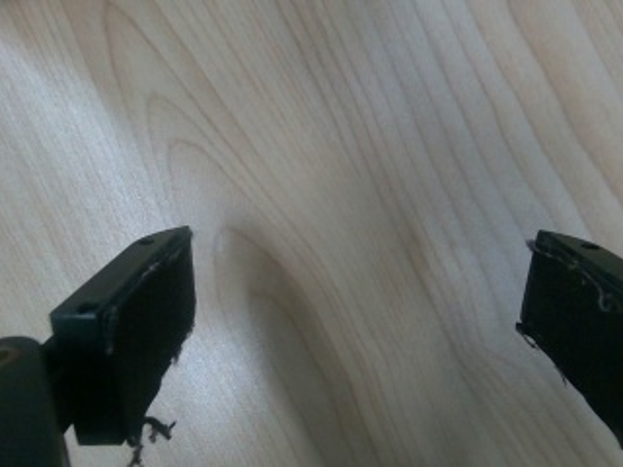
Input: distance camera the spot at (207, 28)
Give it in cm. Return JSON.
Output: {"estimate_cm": 12.7}
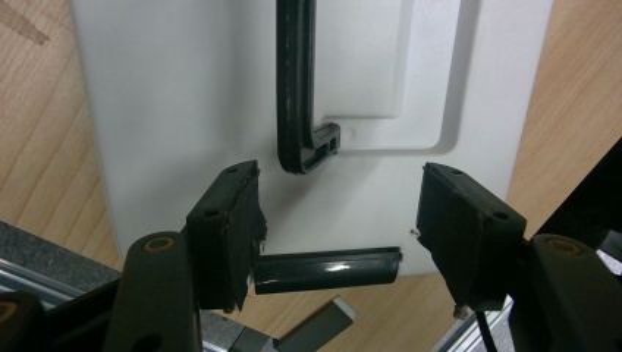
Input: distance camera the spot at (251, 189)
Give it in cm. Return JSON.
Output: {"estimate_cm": 9.1}
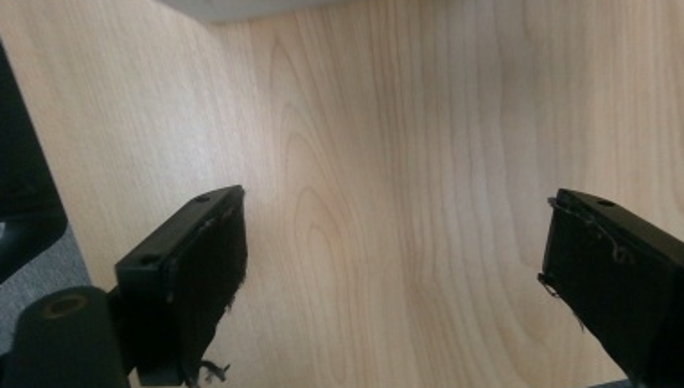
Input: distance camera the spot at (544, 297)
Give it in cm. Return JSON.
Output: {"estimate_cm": 23.8}
